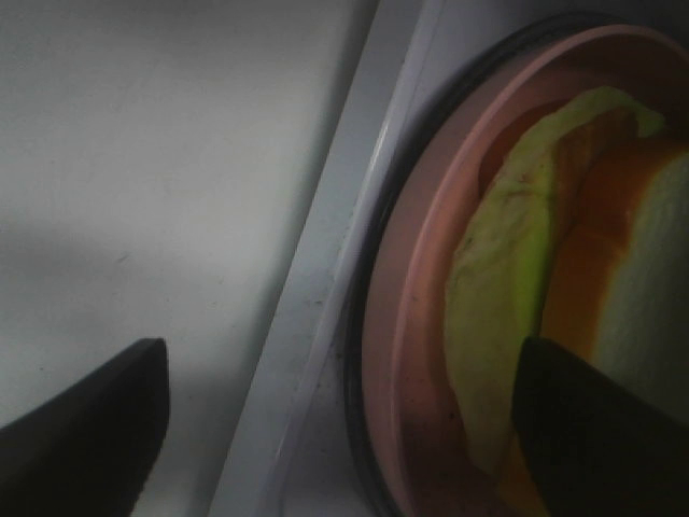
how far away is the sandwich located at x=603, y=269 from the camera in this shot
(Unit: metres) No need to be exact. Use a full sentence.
The sandwich located at x=603, y=269 sits 0.18 m from the camera.
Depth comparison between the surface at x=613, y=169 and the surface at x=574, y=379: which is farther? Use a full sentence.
As for the surface at x=613, y=169 and the surface at x=574, y=379, the farther away is the surface at x=613, y=169.
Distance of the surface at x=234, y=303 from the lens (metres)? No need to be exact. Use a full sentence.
From the viewpoint of this photo, the surface at x=234, y=303 is 0.21 m away.
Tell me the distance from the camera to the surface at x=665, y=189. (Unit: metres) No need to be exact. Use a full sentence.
Seen from the camera, the surface at x=665, y=189 lies at a depth of 0.19 m.
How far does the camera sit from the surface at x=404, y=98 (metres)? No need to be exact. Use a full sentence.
The distance from the camera to the surface at x=404, y=98 is 0.19 m.
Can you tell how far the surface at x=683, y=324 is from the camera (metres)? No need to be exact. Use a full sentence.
Along the camera's viewing axis, the surface at x=683, y=324 is 0.19 m out.
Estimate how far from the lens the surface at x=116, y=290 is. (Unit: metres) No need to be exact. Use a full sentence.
The camera is separated from the surface at x=116, y=290 by 0.19 m.
